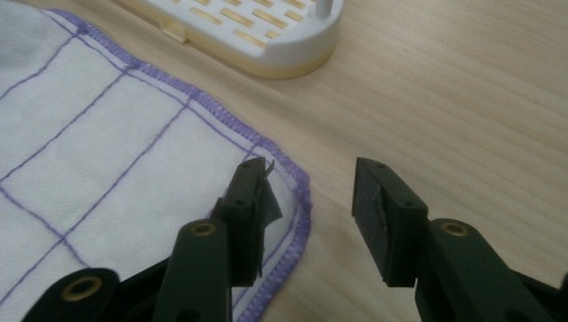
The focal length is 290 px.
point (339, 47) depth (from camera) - 16.4 cm
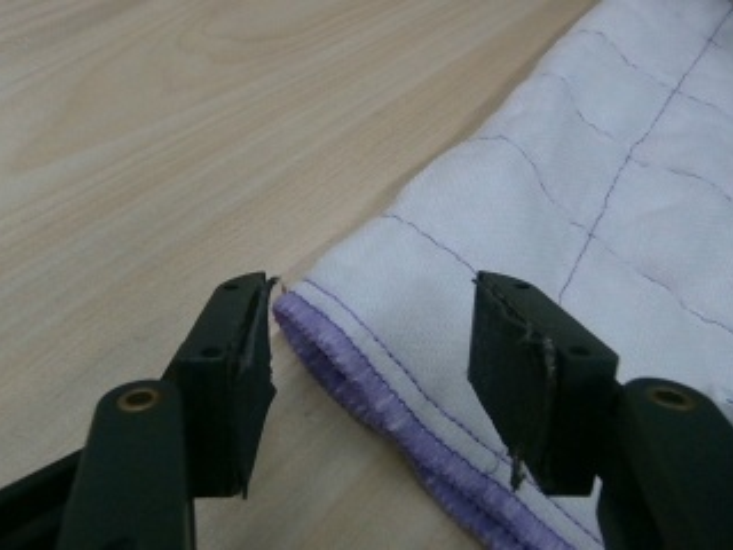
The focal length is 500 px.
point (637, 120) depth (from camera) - 20.3 cm
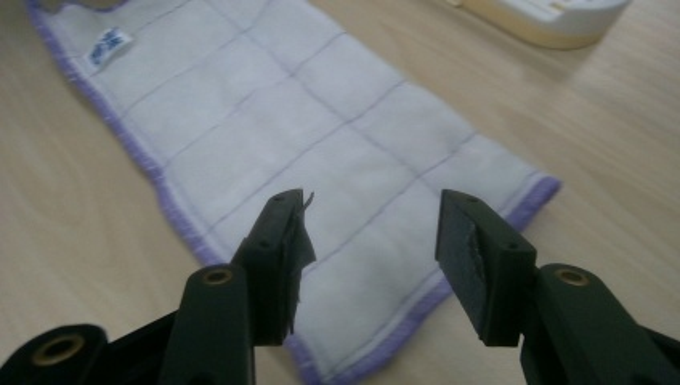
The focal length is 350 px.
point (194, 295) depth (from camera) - 6.0 cm
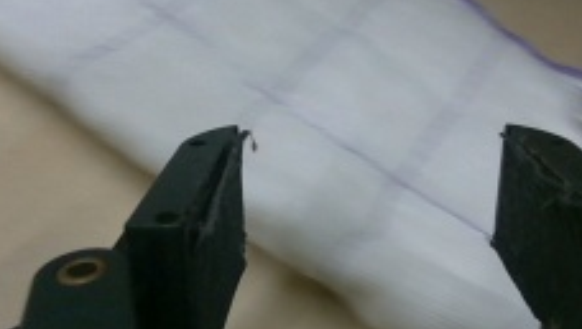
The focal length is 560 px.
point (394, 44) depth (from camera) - 19.7 cm
